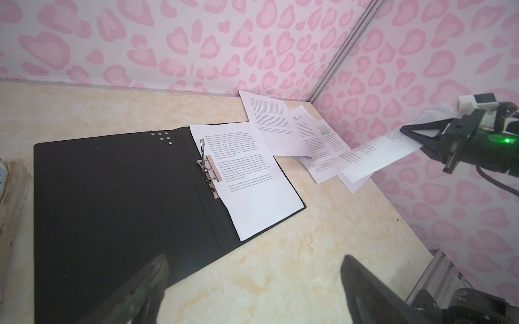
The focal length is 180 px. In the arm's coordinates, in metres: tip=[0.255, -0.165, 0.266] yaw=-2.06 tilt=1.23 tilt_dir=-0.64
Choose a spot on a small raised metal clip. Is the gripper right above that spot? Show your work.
Small raised metal clip: at (209, 174)
Where the gripper would land: (185, 313)
Gap right in the picture ≈ -0.002 m
Gap up in the picture ≈ 0.239 m
Picture right, in the arm's axes = (cos(yaw), sin(yaw)) = (cos(-2.06), sin(-2.06)) = (-0.470, -0.883)
Picture up, in the arm's axes = (-sin(yaw), cos(yaw)) = (0.883, -0.470)
Move = gap right · picture right + gap up · picture up = -0.002 · (-0.470, -0.883) + 0.239 · (0.883, -0.470) = (0.212, -0.111) m
Goal = tip + move = (0.255, -0.165) + (0.212, -0.111) = (0.467, -0.276) m
Distance to move = √(0.212² + (-0.111)²) = 0.239 m
Lined up (within 0.02 m)? 0.239 ≥ 0.02, so no
